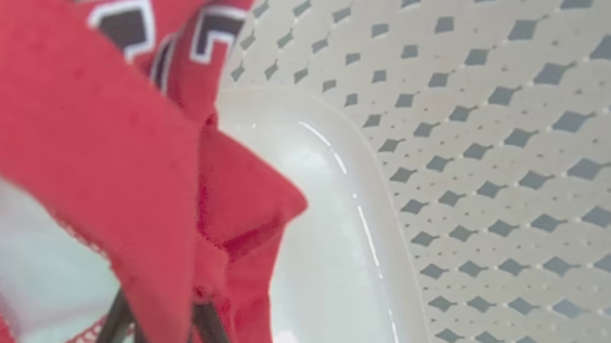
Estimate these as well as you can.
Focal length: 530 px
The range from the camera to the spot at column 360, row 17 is 19.4 cm.
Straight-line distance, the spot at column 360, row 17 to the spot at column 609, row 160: 8.3 cm.
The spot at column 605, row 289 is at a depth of 16.5 cm.
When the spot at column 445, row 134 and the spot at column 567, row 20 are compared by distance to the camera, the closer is the spot at column 567, row 20.
